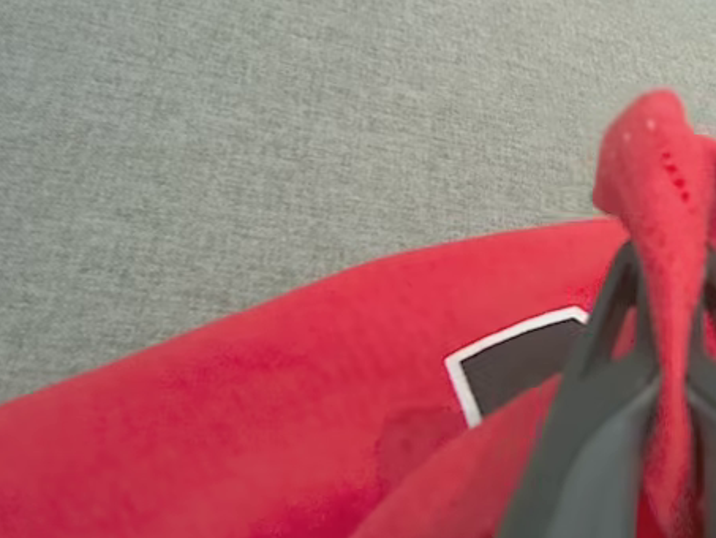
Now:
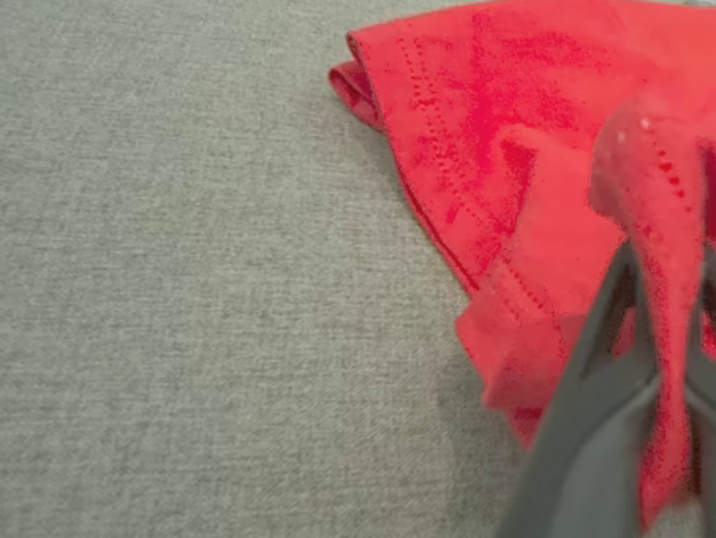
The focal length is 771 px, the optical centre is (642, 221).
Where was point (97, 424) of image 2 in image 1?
out of view
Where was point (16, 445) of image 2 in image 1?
out of view
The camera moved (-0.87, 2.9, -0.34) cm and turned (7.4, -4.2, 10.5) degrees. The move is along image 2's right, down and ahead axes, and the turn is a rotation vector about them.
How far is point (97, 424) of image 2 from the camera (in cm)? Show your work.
Same point in image 1: out of view, so can't triangulate
Estimated depth ≈ 14.1 cm
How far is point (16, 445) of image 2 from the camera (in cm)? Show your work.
Same point in image 1: out of view, so can't triangulate
Estimated depth ≈ 13.4 cm
